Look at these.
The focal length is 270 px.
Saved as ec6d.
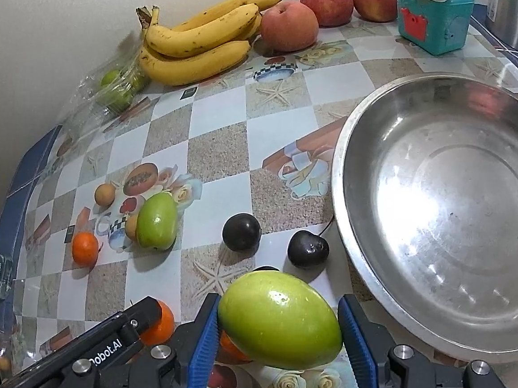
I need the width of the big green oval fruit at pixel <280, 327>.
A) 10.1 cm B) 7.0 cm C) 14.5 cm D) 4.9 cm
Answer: D
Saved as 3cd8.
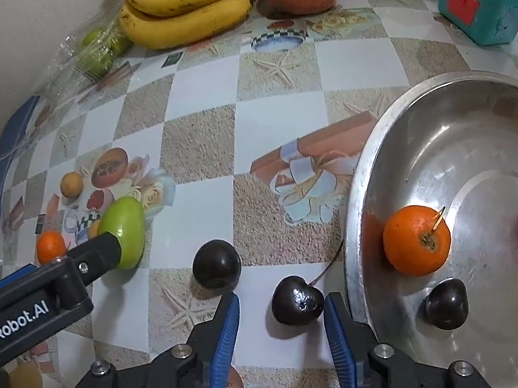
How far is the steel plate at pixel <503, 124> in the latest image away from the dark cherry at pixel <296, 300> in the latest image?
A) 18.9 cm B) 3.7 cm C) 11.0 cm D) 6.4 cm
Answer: A
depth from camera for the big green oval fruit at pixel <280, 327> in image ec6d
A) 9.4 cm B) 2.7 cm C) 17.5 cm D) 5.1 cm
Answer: A
